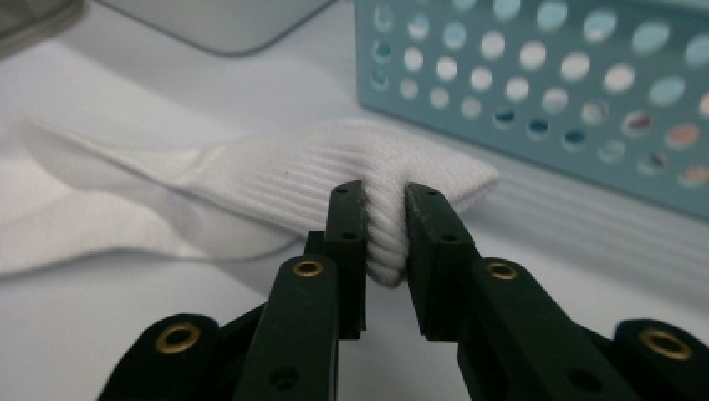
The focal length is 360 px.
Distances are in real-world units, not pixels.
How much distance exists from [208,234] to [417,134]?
0.357 feet

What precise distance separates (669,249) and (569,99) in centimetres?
7.6

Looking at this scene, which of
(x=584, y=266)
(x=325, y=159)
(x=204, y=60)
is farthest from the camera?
(x=204, y=60)

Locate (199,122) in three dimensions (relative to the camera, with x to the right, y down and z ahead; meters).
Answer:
(-0.079, -0.040, 0.187)

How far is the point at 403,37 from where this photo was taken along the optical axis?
149 millimetres

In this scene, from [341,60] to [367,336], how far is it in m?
0.16

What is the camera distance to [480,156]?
175mm

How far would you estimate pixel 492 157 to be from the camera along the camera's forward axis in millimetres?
175

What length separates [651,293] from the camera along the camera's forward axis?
13.6 centimetres

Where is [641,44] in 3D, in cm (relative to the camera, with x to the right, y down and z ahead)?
(9.2, -5.0, 11.5)

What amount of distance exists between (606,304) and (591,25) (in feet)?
0.32

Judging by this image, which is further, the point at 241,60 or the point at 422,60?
the point at 241,60

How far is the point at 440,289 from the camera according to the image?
7.6 cm

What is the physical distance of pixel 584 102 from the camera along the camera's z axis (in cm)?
13.7

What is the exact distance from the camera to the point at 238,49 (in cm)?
21.4

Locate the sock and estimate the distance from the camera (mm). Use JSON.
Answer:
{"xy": [276, 182], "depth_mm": 123}

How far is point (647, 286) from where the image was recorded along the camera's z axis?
5.43 inches

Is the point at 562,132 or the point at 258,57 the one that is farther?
the point at 258,57
